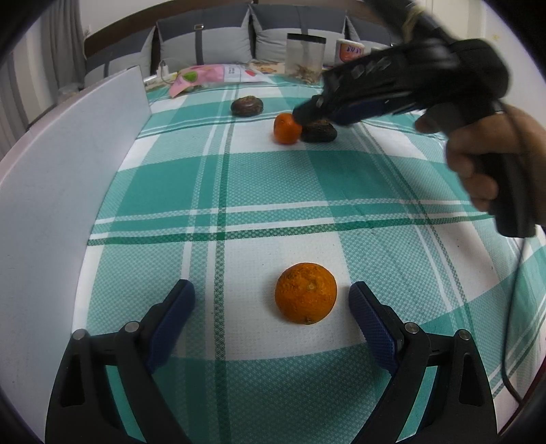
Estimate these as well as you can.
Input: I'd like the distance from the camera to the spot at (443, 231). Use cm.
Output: 14.0 centimetres, roughly.
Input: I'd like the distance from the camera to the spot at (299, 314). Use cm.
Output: 9.5 centimetres, roughly.
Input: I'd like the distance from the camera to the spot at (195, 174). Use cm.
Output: 17.8 centimetres, roughly.
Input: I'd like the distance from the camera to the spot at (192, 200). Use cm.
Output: 15.9 centimetres, roughly.
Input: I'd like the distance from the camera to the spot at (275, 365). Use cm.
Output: 9.0 centimetres, roughly.
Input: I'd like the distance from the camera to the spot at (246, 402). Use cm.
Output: 7.7 centimetres, roughly.
